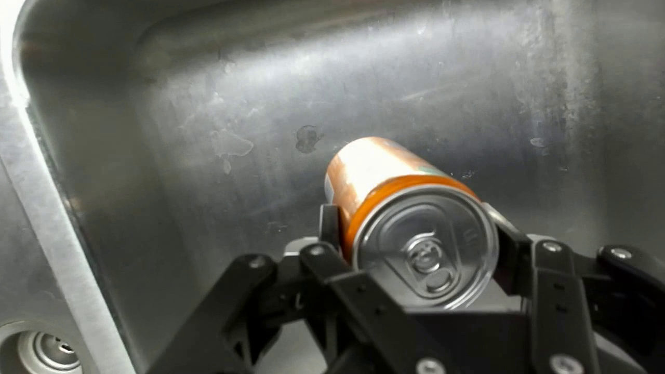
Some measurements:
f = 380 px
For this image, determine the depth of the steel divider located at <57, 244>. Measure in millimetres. 173 millimetres.
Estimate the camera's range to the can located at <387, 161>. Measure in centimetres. Maybe 17.2 centimetres.
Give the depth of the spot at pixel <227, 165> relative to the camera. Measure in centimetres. Depth: 32.0 centimetres.
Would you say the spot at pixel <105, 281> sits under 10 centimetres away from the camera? Nope
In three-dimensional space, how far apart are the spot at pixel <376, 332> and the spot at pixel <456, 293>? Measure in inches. Looks like 3.1 inches.
